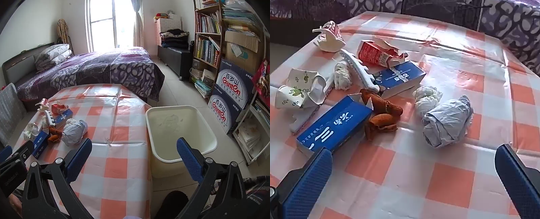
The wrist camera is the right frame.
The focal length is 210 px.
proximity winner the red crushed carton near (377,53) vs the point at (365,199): the point at (365,199)
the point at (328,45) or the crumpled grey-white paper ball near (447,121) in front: the crumpled grey-white paper ball near (447,121)
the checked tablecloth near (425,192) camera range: 24.9 cm
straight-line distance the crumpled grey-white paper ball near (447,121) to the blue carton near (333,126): 15.4 cm
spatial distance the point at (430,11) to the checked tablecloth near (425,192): 56.6 cm
